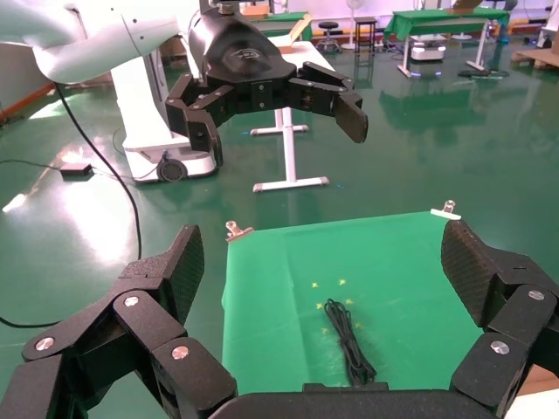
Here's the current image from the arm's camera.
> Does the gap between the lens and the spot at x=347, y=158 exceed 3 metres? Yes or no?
No
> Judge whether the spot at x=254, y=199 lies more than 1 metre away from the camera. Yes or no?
Yes
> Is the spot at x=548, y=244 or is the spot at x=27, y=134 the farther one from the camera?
In this photo, of the spot at x=548, y=244 and the spot at x=27, y=134, the more distant one is the spot at x=27, y=134.
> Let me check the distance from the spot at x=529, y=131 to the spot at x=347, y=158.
The spot at x=347, y=158 lies at a distance from the spot at x=529, y=131 of about 1.12 metres.
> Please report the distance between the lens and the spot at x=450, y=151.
The spot at x=450, y=151 is at a depth of 1.97 metres.
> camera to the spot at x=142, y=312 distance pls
The spot at x=142, y=312 sits 0.10 metres from the camera.
